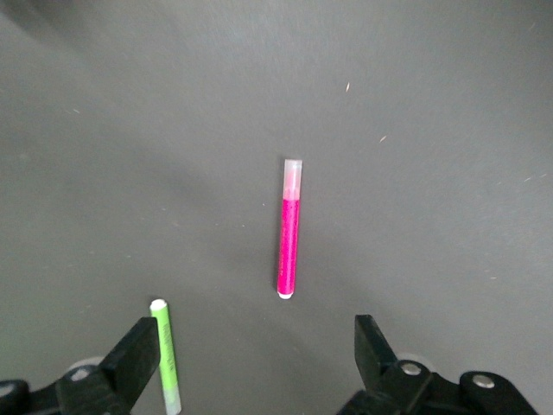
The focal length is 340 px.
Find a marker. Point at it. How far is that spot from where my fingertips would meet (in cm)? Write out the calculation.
Where the fingertips would meet: pixel (258, 337), depth ~ 16.4 cm
Marker: pixel (292, 166), depth ~ 30.0 cm
Ahead = object depth - fingertip depth = 30.0 - 16.4 = 13.6 cm
Right of the fingertips ~ 2.2 cm
Down from the fingertips ~ -10.2 cm
Total distance = sqrt(ahead**2 + right**2 + down**2) = sqrt(13.6**2 + 2.2**2 + (-10.2)**2) = 17.1 cm
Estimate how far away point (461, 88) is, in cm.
28.6
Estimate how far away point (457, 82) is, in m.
0.286
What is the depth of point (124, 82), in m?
0.297
